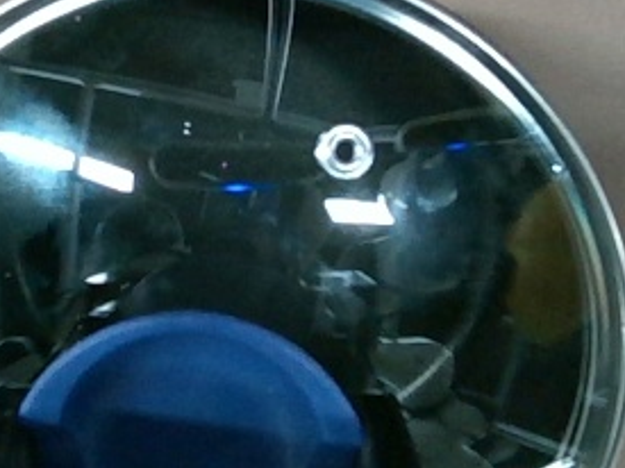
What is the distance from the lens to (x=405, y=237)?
18.8 centimetres

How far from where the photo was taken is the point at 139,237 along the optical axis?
0.18m

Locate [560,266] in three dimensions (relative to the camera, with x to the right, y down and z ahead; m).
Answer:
(0.052, 0.006, 0.190)

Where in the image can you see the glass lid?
(232,287)

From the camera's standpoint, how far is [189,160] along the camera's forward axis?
0.18m

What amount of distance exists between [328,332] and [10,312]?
6.9 centimetres

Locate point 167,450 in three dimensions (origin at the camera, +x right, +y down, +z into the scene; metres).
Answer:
(-0.024, 0.036, 0.149)

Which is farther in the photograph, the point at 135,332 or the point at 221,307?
the point at 221,307

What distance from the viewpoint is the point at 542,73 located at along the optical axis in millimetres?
262

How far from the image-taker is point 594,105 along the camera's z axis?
0.872 feet

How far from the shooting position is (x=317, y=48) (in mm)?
178

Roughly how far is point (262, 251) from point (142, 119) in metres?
0.04

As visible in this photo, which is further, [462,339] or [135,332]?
[462,339]

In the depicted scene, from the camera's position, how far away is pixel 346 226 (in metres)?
0.18

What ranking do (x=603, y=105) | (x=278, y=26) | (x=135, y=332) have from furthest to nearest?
(x=603, y=105)
(x=278, y=26)
(x=135, y=332)

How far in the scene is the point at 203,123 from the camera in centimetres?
17.9

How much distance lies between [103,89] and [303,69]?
41 millimetres

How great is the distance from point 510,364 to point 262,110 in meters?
0.08
